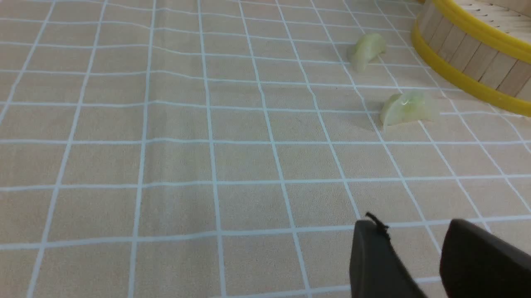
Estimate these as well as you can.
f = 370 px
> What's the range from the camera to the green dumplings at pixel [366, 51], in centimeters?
about 42.3 centimeters
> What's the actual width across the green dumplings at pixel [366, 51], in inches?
about 1.1 inches
